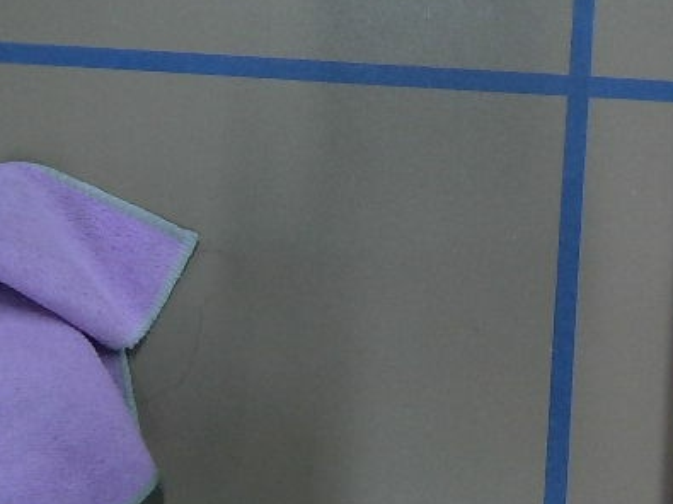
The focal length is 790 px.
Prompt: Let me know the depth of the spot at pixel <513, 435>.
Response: Approximately 0.353 m.

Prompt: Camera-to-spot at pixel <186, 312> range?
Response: Approximately 0.373 m.

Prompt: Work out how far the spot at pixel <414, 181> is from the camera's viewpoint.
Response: Approximately 0.372 m.

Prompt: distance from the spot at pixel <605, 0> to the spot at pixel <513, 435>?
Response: Approximately 0.209 m.

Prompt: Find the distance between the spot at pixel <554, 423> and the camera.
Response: Approximately 0.353 m.

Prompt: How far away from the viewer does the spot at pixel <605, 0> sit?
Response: Approximately 0.376 m.

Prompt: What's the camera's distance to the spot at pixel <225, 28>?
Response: Approximately 0.387 m.

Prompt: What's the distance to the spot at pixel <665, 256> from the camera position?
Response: Approximately 0.359 m.

